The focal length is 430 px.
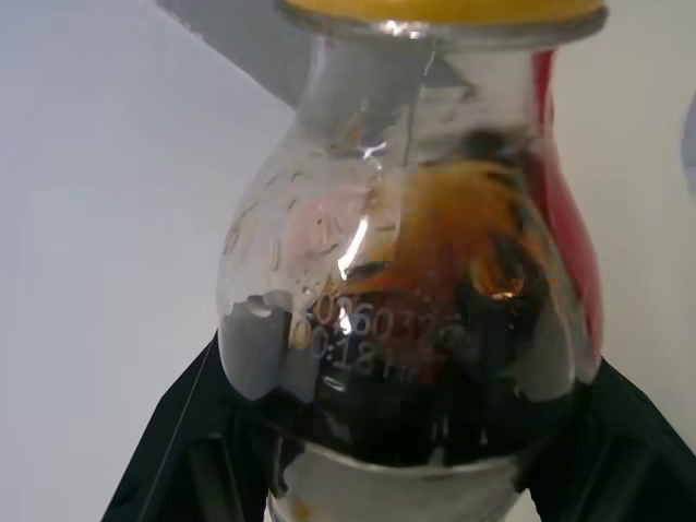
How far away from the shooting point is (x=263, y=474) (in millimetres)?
70

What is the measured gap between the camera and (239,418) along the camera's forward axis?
0.065 meters

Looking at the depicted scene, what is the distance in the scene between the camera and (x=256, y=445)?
0.220 ft

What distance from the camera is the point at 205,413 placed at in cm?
6.6

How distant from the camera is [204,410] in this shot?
66 mm
